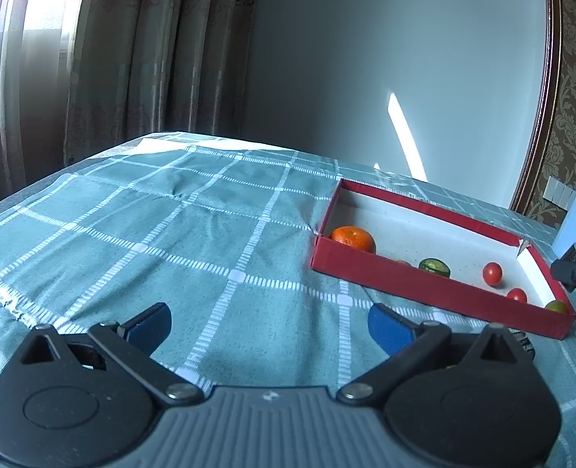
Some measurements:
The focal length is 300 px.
Q: So which is further, pixel x=195, y=331 or pixel x=69, y=347?
A: pixel x=195, y=331
Q: Find the distance between pixel x=422, y=224 and pixel x=195, y=331. Roughly is fine.
A: roughly 13 inches
Q: What's the camera's distance to pixel x=86, y=225? Roughly is fine.
A: roughly 10 inches
Q: the depth at pixel x=127, y=202? Roughly is fine.
A: roughly 12 inches
Q: Give me the range from the camera to pixel x=355, y=67. Roughly is fine.
A: roughly 40 inches
